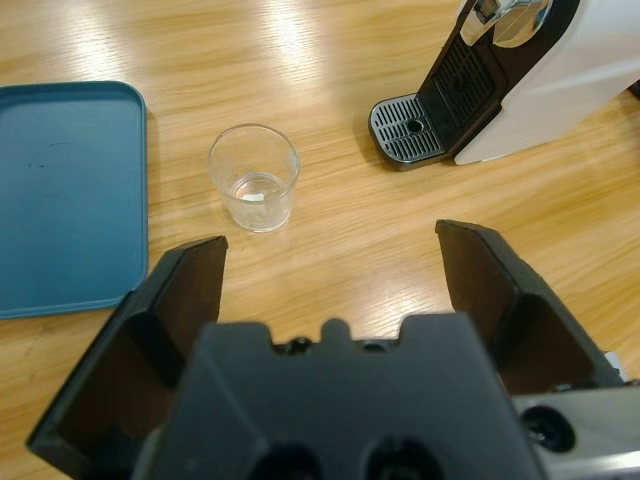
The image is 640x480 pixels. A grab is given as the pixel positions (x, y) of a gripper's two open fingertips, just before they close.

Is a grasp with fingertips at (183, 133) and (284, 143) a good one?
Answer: No

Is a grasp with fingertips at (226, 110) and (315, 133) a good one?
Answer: No

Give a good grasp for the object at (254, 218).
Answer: [[201, 173], [304, 170]]

